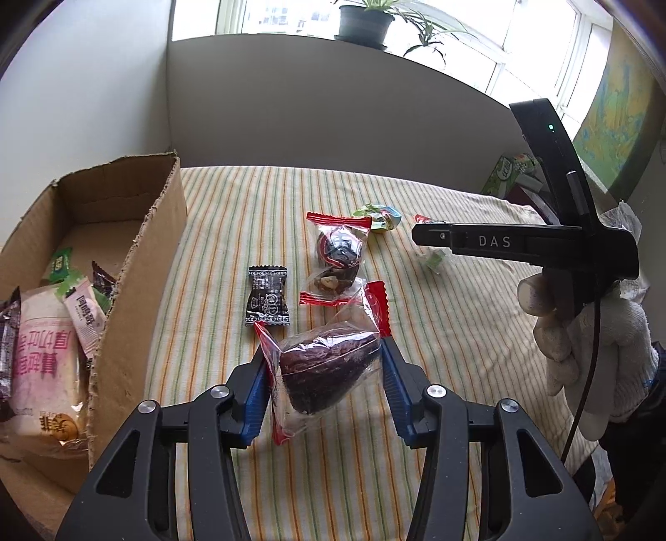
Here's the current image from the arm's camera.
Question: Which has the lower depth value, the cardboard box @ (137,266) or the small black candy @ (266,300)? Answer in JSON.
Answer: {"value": "cardboard box"}

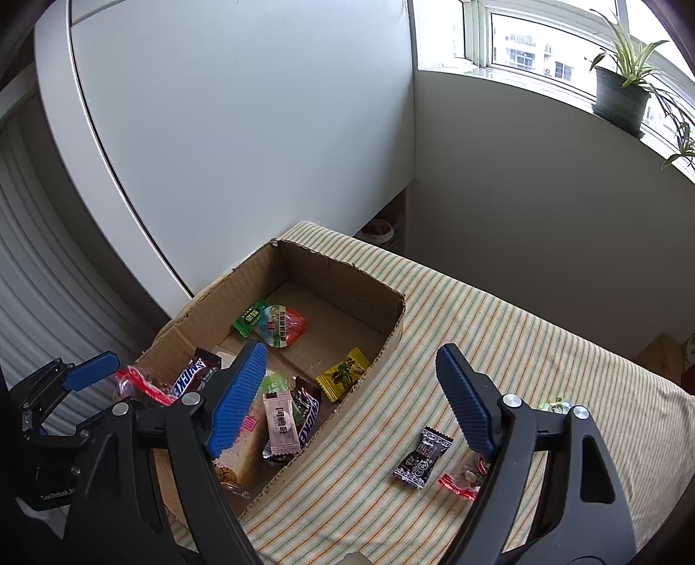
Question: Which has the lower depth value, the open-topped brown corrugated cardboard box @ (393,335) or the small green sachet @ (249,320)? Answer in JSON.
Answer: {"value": "open-topped brown corrugated cardboard box"}

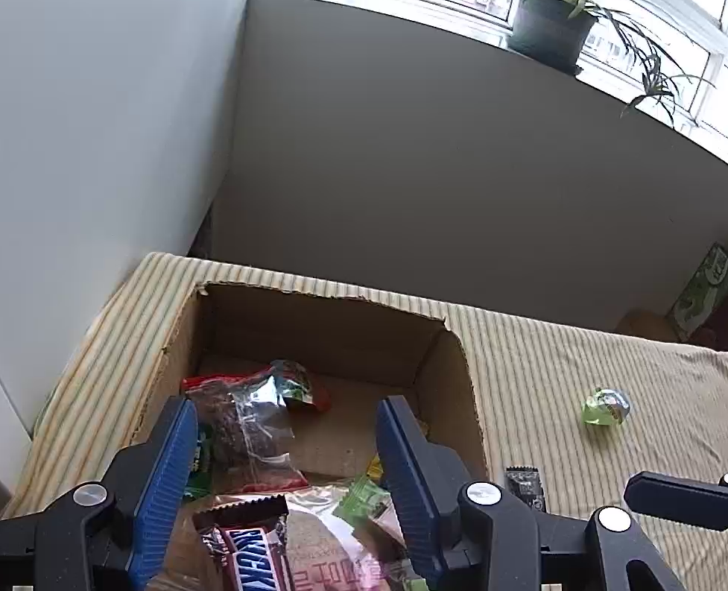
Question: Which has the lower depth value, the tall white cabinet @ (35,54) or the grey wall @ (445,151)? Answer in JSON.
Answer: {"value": "tall white cabinet"}

